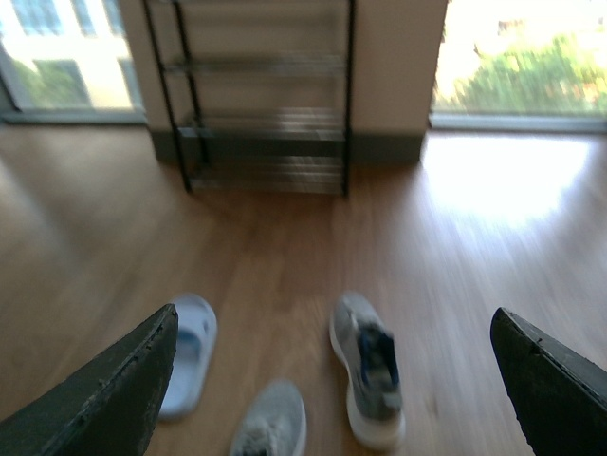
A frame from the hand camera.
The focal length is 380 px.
In the depth comparison of point (590, 408) and point (293, 332), the closer one is point (590, 408).
The z-distance from the camera to point (458, 145) is one hundred fifty-seven centimetres.
Of point (92, 319) and point (473, 232), the one farther from the camera is point (473, 232).
In this image, the depth of point (108, 355) is roughly seven centimetres.
Along the camera's viewing axis, point (204, 109) is one hundred thirty centimetres out.
